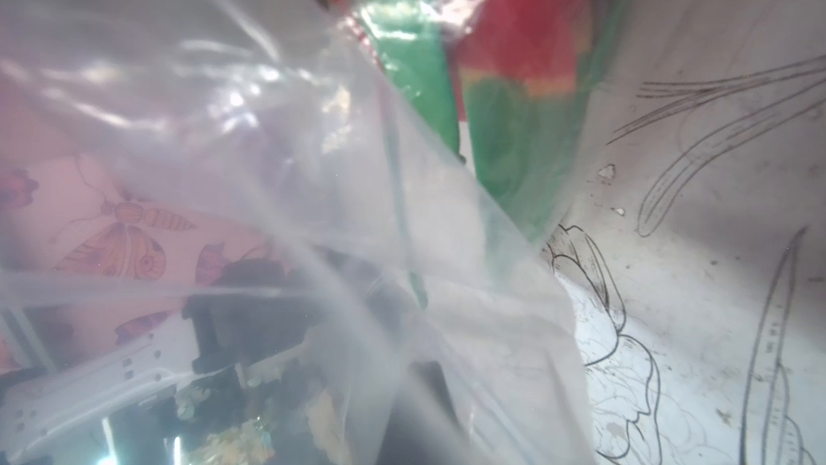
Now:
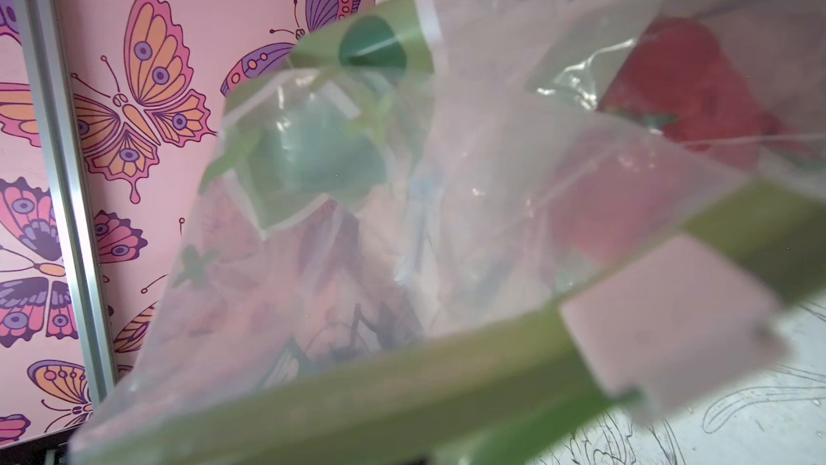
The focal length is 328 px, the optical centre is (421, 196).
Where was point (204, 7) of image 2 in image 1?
out of view
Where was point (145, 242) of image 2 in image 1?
[35, 184]
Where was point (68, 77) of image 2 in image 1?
out of view
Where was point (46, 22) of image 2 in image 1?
out of view
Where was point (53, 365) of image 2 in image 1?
out of view
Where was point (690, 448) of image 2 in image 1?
[624, 267]
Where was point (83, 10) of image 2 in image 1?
out of view
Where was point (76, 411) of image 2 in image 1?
[11, 376]
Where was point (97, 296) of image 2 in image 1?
out of view
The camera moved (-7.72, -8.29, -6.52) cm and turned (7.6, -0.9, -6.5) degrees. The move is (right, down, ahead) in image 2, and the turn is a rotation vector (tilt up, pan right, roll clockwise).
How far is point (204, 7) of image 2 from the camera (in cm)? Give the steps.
In image 1: out of view, so can't triangulate
Estimated depth ~ 46.5 cm
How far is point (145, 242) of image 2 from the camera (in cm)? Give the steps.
In image 1: (35, 184)
Lens distortion: small
Without the rotation = (35, 184) rotated by (-7.6, 0.9, 6.5) degrees = (50, 185)
Disparity in x = 50 - 145 = -95 px
Pixels from centre = 50 - 421 = -371 px
Depth = (focal length * move right - pixels from centre * move ahead) / disparity = (328 * (-7.72) - (-371) * (-6.52)) / (-95) = (-2532.16 - 2418.92) / (-95) = -4951.08 / (-95) = 52.1 cm
